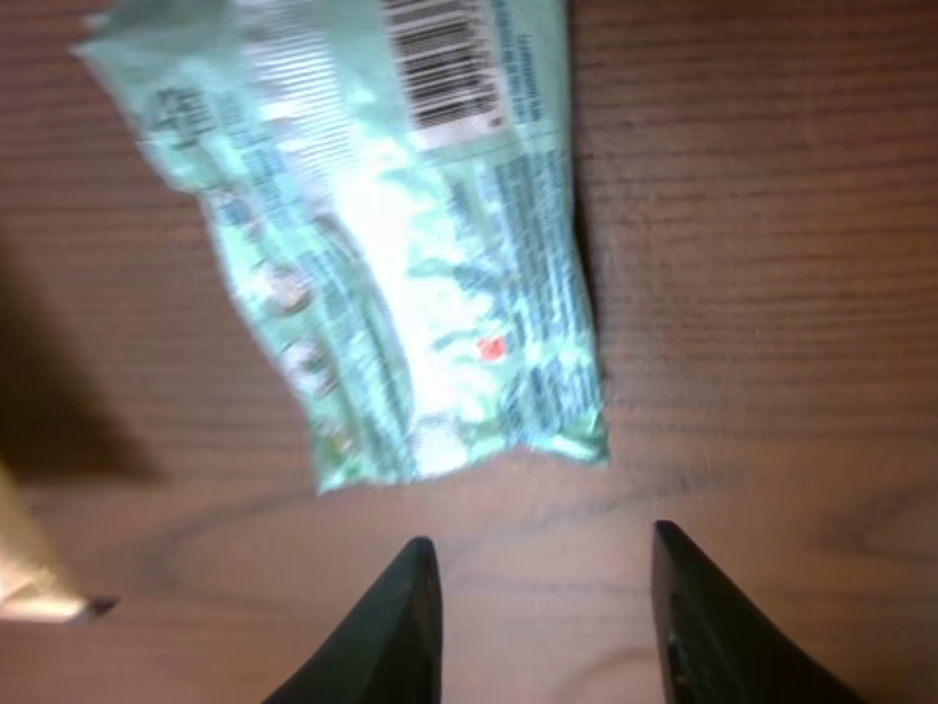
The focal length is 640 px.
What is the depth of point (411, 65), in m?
0.097
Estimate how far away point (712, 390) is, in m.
0.169
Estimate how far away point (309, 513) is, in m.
0.200
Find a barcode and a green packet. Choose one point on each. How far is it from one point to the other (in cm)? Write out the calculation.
Barcode: at (464, 77), depth ~ 9.9 cm
Green packet: at (356, 120), depth ~ 10.1 cm
Difference in the image plane ~ 1.8 cm
Depth difference = 10.1 - 9.9 = 0.2 cm
Total distance = sqrt(difference in the image plane**2 + depth difference**2) = sqrt(1.8**2 + 0.2**2) = 1.8 cm
